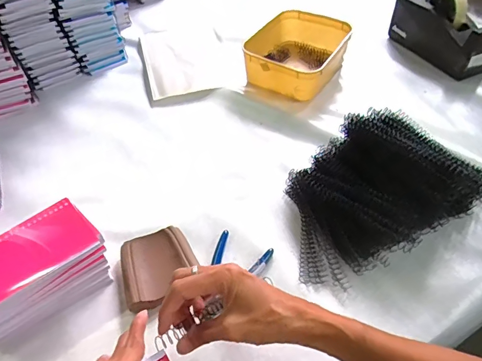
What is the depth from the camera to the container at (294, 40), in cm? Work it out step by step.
Edges: (248, 38), (340, 68)
Actual size across the view ≈ 18.4 cm
Size in pixels = √((340 - 248)² + (68 - 38)²) = 97 px
Focal length ≈ 390 px
Depth = focal length × actual size / size in pixels = 390 × 18.4 / 97 = 74.0 cm
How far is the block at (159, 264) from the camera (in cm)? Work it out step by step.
Edges: (123, 289), (199, 263)
Actual size across the view ≈ 9.4 cm
Size in pixels = √((199 - 123)² + (289 - 263)²) = 80 px
Depth = focal length × actual size / size in pixels = 390 × 9.4 / 80 = 45.8 cm
